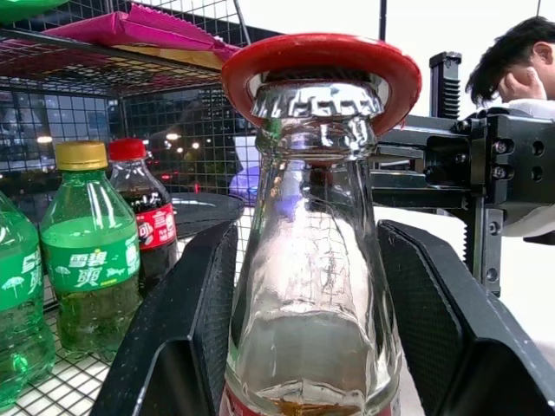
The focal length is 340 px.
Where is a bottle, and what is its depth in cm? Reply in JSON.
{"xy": [89, 238], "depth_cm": 22.4}
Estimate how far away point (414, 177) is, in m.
0.137
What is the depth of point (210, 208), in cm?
61.5
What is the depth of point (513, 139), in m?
0.134
